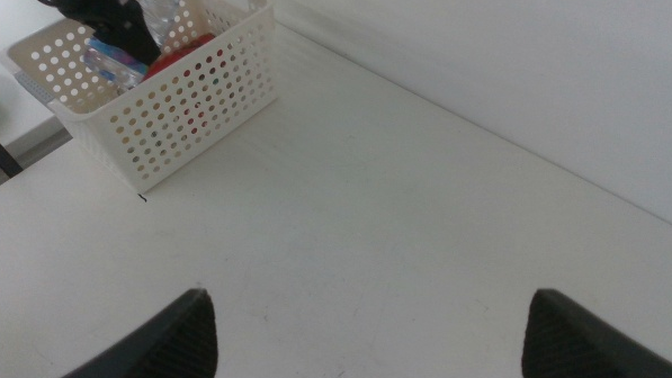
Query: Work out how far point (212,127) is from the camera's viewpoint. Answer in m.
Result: ~0.628 metres
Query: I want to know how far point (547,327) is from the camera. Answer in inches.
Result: ~4.2 inches
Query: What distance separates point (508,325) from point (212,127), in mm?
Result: ~404 millimetres
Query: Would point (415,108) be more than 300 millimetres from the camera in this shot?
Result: Yes
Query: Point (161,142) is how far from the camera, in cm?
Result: ~57.2 centimetres
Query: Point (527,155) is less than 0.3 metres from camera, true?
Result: No
